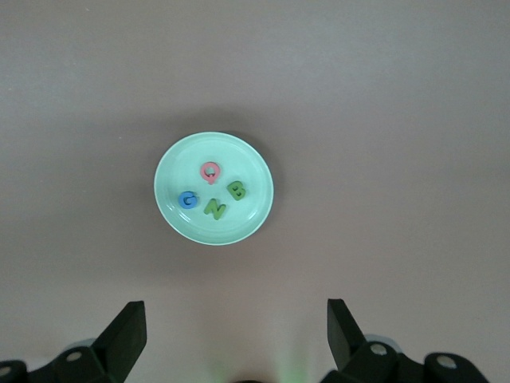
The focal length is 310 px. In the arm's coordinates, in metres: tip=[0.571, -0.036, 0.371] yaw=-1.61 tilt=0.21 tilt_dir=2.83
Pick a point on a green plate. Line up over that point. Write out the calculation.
Green plate: pixel (249, 163)
Going straight down, the gripper lands at: (259, 161)
Gap right in the image ≈ -0.018 m
Gap up in the image ≈ -0.007 m
Image right, in the arm's axes = (cos(yaw), sin(yaw)) = (cos(-1.61), sin(-1.61)) = (-0.039, -0.999)
Image up, in the arm's axes = (-sin(yaw), cos(yaw)) = (0.999, -0.039)
Move = gap right × image right + gap up × image up = -0.018 × (-0.039, -0.999) + (-0.007) × (0.999, -0.039) = (-0.006, 0.018) m
Goal = tip + move = (0.571, -0.036) + (-0.006, 0.018) = (0.565, -0.018) m
Distance to move = √((-0.006)² + 0.018²) = 0.019 m
Already lined up (within 0.02 m)? 0.019 < 0.02, so yes
